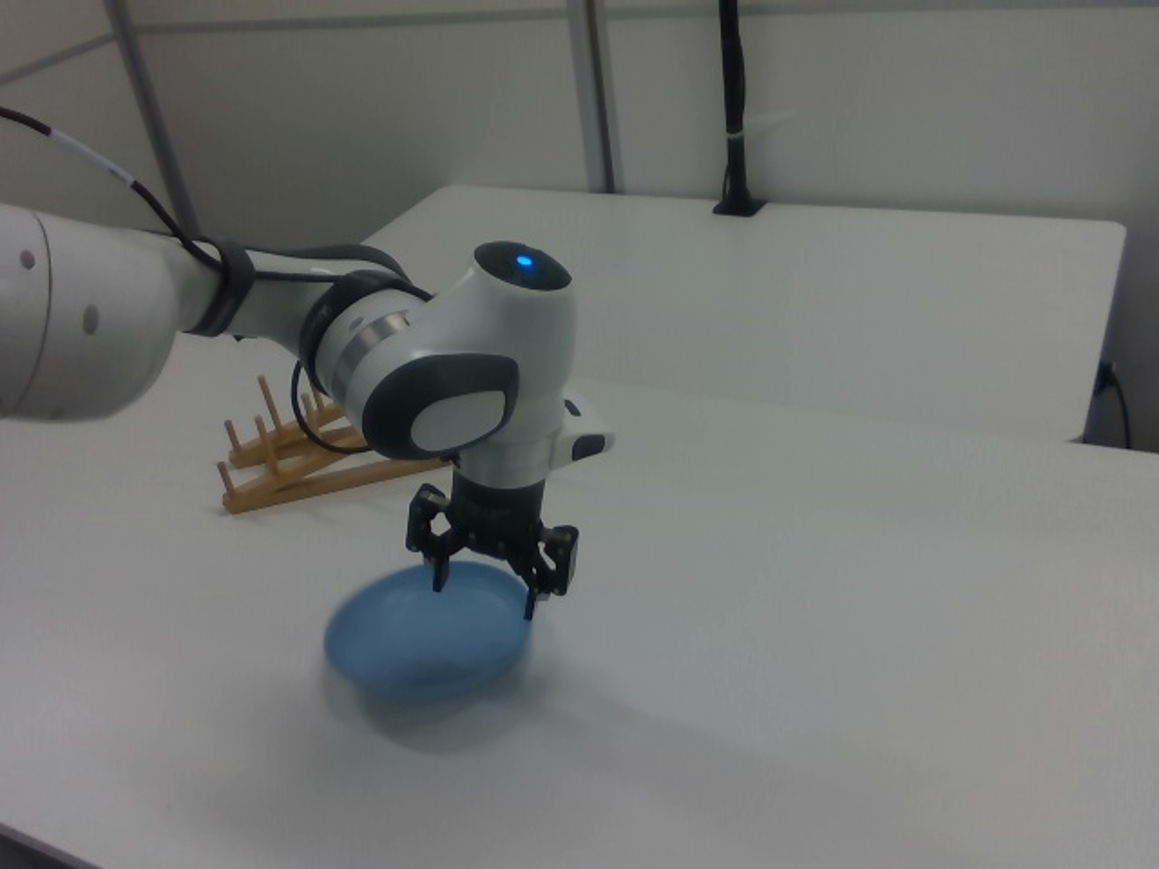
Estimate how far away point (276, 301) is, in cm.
75.1
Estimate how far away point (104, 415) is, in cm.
58.7
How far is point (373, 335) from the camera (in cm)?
72.2
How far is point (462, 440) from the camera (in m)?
0.747
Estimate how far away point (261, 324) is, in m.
0.756
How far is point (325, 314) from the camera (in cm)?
75.0
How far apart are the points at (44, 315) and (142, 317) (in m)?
0.050
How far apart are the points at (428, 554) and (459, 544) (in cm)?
4.1
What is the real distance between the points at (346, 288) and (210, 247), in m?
0.094
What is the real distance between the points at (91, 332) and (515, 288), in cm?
27.3
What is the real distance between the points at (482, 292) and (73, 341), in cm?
26.7
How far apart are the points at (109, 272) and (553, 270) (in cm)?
29.4
